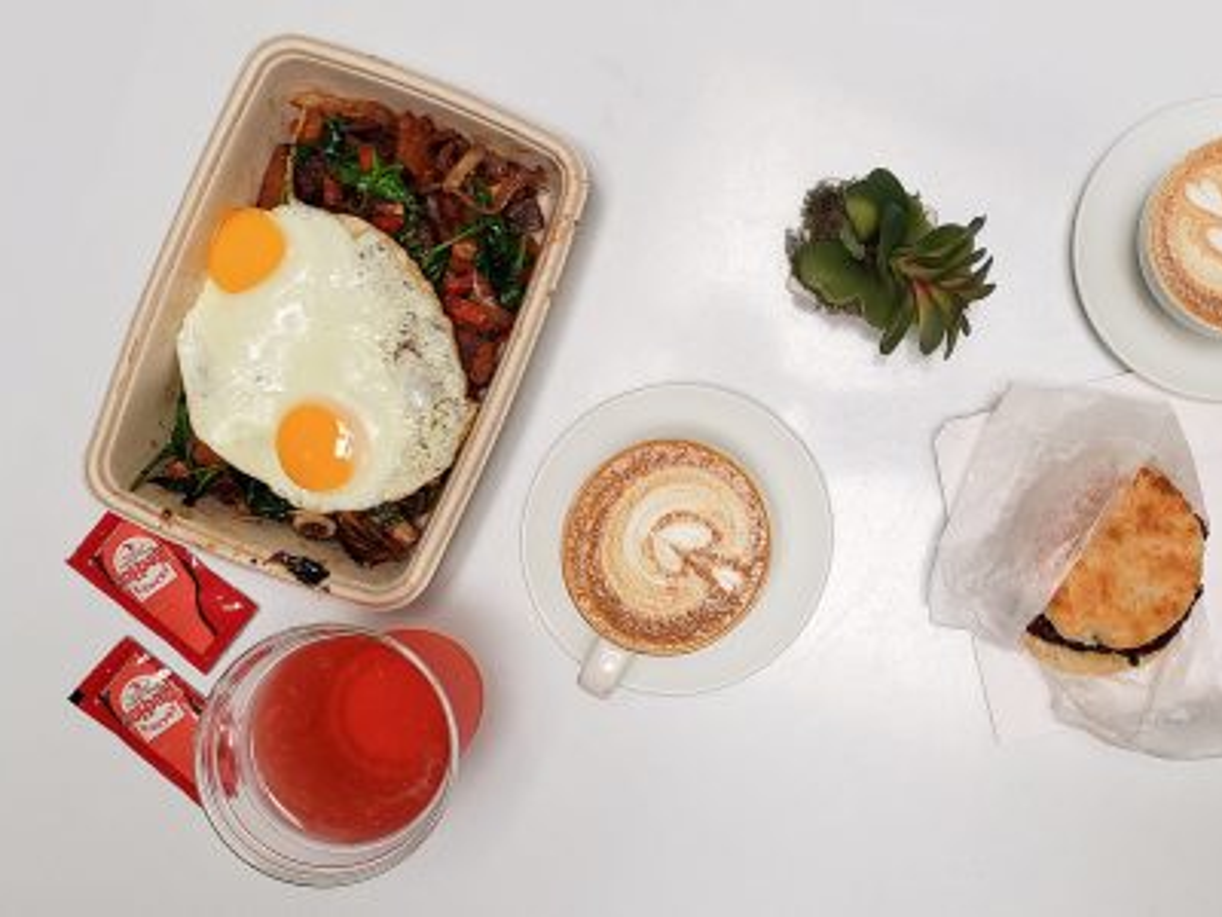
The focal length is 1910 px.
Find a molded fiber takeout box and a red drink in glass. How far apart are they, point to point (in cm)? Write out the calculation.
Molded fiber takeout box: pixel (184, 276), depth ≈ 85.5 cm
Red drink in glass: pixel (334, 747), depth ≈ 89.3 cm
Gap in the image plane ≈ 22.4 cm
Depth gap = 89.3 - 85.5 = 3.8 cm
Total distance = √(gap in the image plane² + depth gap²) = √(22.4² + 3.8²) = 22.7 cm
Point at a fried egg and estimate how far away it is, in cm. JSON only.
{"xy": [322, 362], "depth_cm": 85.9}
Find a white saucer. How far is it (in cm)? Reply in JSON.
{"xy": [777, 490], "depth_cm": 90.0}
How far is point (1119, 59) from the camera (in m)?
0.904
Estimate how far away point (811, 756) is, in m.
0.908
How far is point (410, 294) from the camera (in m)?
0.873
